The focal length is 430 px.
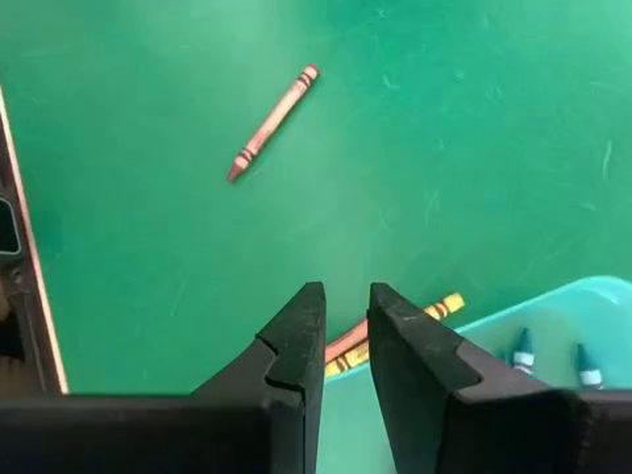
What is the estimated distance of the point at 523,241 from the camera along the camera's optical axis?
0.755 feet

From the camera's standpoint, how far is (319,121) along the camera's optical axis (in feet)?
0.88

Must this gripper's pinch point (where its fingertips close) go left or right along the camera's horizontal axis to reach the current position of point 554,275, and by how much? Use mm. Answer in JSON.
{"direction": "right", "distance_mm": 115}

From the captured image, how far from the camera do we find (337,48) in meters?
0.28

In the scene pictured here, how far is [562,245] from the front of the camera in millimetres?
226

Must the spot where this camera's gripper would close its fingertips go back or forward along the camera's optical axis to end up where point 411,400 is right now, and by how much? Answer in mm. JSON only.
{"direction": "back", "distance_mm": 33}

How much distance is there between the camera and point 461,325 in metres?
0.23

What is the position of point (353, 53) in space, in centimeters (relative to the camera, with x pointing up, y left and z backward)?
(11.7, -2.4, -27.2)

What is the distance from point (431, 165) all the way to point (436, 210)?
2.7cm

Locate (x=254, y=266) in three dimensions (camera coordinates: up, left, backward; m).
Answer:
(-0.018, 0.037, -0.258)

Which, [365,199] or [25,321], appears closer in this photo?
[365,199]

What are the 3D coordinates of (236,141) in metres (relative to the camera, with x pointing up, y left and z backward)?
(0.062, 0.051, -0.277)

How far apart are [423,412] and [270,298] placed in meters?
0.19

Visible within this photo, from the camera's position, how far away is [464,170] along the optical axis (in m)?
0.24

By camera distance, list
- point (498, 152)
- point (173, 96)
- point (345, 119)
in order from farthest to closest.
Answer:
point (173, 96) → point (345, 119) → point (498, 152)

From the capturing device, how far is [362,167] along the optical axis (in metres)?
0.26

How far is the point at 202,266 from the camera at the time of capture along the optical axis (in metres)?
0.27

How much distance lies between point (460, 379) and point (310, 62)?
10.01 inches

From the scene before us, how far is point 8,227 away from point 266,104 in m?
0.19

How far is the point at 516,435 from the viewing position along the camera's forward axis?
47 mm

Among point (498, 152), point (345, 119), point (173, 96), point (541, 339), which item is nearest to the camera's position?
point (541, 339)

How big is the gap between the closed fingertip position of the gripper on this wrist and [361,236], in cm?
14.1

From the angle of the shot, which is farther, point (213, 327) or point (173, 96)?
point (173, 96)

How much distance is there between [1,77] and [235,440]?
406 millimetres

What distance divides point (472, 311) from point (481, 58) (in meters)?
0.15

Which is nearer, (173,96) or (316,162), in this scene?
(316,162)

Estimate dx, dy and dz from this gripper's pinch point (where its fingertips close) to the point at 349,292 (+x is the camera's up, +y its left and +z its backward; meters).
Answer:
(-0.014, -0.009, -0.134)
